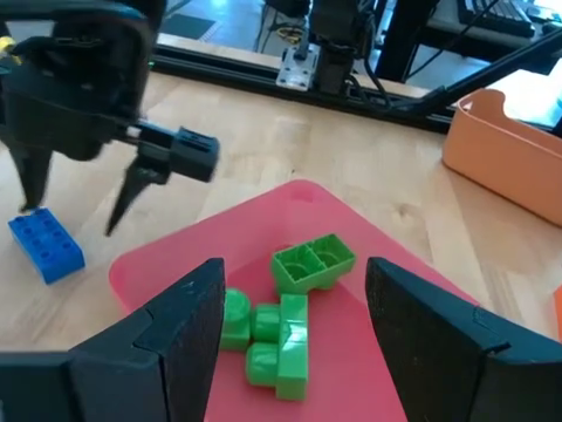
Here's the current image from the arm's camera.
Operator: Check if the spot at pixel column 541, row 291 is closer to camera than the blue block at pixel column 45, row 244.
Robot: No.
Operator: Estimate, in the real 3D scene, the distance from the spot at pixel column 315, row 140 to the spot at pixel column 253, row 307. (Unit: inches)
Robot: 11.4 in.
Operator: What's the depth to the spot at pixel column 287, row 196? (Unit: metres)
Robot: 0.327 m.
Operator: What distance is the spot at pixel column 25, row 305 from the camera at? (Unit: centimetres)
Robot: 26.2 cm.
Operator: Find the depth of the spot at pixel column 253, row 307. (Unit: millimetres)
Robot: 298 mm.
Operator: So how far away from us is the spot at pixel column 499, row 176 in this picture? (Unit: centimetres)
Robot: 47.5 cm.
